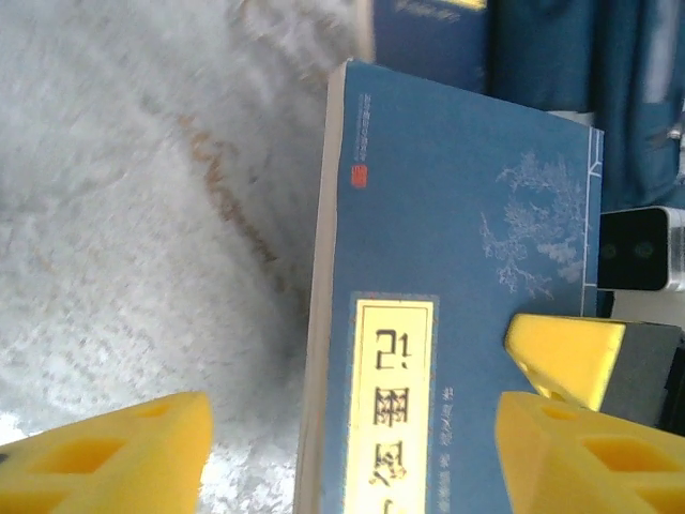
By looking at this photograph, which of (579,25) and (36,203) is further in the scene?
(579,25)

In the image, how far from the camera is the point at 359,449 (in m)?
0.137

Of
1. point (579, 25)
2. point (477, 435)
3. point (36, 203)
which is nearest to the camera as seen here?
point (36, 203)

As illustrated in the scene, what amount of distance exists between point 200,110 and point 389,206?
3.29 inches

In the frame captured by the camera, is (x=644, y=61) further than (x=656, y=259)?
Yes

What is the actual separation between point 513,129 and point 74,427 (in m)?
0.164

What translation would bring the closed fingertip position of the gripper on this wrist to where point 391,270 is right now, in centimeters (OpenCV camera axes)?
(1.3, -3.1, 4.9)

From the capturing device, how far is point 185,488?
0.081 meters

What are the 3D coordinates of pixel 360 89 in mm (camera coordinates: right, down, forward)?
(4, -55, 138)

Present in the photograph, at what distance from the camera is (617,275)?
21.5cm

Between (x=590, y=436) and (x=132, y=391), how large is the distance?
150 millimetres

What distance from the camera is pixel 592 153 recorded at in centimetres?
17.9

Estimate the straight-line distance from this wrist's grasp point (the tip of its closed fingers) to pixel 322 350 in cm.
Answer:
4.4

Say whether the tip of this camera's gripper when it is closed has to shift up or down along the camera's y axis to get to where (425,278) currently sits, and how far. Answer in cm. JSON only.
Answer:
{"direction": "up", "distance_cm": 2.8}

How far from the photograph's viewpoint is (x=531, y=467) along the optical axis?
3.04 inches

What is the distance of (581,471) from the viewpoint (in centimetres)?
6.1

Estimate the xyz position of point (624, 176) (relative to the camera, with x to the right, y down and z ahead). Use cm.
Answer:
(18.0, -5.3, 27.0)

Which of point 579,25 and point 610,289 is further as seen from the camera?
point 579,25

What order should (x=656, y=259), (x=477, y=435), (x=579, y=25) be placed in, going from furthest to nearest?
(x=579, y=25) → (x=656, y=259) → (x=477, y=435)

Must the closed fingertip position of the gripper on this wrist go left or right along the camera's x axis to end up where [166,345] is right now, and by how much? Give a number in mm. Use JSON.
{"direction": "left", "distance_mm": 72}

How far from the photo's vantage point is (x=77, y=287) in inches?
5.52

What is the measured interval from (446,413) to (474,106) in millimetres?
113

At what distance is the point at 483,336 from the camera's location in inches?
6.18

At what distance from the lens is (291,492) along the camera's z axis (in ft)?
0.706

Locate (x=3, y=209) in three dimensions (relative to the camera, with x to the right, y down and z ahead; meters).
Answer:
(-0.103, -0.015, 0.125)

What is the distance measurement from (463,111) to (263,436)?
16.8 cm
